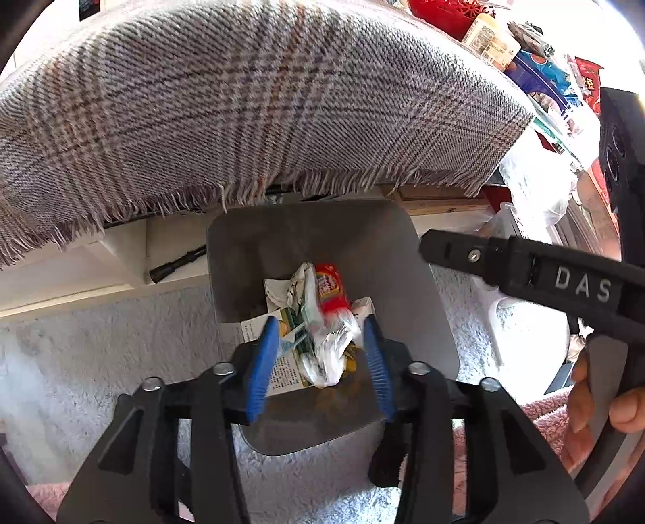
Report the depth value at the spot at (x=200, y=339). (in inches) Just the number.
13.2

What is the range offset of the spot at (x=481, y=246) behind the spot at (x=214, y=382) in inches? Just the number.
1.1

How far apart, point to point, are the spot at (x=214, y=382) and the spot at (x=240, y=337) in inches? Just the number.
3.7

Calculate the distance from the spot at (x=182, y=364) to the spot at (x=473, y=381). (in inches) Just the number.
23.0

